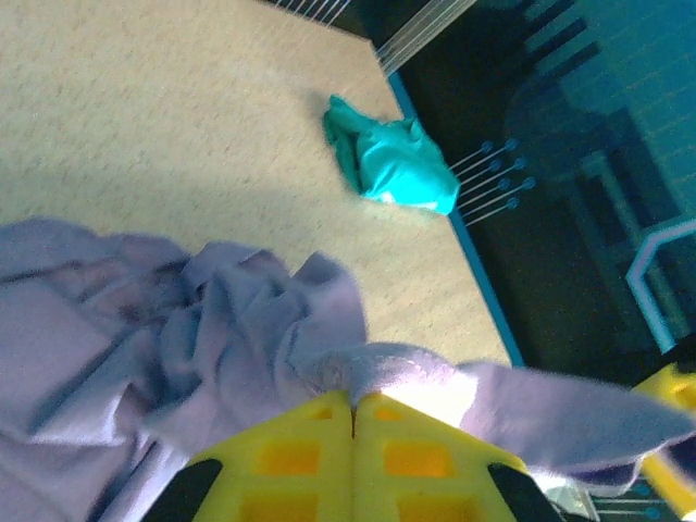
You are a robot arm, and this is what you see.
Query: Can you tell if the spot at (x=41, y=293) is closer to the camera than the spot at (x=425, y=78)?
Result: Yes
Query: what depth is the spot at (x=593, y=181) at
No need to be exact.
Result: 643 millimeters
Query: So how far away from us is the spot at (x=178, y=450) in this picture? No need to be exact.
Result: 230 millimeters
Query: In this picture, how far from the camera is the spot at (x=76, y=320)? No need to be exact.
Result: 248 millimeters
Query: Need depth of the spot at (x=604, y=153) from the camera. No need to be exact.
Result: 628 millimeters
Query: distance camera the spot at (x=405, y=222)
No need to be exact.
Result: 639 millimeters
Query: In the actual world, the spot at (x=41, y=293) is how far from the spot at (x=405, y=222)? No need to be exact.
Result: 482 millimeters
